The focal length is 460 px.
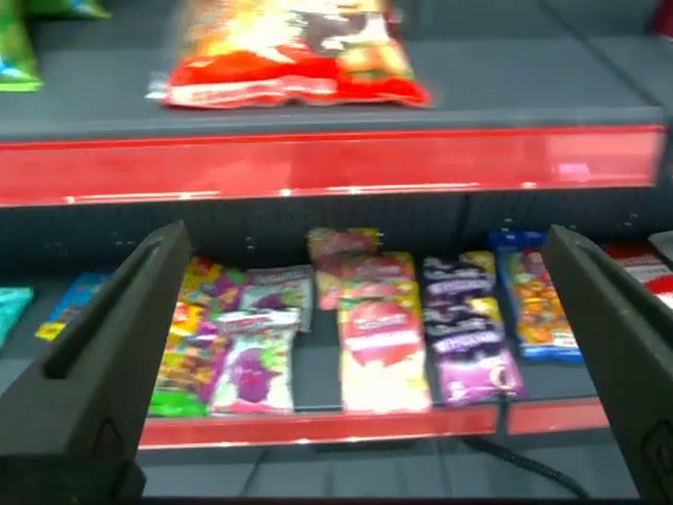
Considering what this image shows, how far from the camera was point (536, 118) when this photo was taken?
0.303m

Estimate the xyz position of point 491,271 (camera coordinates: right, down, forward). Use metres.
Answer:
(0.245, 0.031, 0.733)

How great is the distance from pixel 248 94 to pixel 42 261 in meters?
0.645

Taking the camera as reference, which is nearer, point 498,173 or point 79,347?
point 79,347

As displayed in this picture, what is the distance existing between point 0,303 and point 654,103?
84.3 cm

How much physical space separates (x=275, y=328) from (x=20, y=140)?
40.6 centimetres

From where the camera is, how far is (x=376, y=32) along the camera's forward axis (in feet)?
0.999

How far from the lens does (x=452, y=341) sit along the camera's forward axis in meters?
0.651

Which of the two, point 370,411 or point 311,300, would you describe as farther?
point 311,300

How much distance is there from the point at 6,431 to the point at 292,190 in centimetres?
24.8

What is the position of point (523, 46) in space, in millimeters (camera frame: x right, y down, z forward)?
(158, -173, 395)

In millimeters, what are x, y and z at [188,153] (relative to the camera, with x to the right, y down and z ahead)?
(-94, -63, 298)

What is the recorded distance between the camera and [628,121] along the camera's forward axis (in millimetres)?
305

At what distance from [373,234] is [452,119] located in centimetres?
47.1

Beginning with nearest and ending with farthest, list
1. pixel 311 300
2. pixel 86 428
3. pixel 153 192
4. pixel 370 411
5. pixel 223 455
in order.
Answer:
pixel 86 428 < pixel 153 192 < pixel 370 411 < pixel 311 300 < pixel 223 455

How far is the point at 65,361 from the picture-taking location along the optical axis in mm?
81

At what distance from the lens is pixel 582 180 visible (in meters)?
0.313

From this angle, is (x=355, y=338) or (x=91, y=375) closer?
(x=91, y=375)

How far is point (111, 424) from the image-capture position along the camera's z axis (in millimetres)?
81

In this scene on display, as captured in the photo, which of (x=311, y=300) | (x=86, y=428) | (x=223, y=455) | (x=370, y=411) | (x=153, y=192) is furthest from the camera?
(x=223, y=455)

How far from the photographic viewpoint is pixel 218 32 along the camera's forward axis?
0.313m

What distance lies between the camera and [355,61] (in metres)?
0.308

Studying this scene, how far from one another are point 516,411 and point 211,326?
0.433 meters
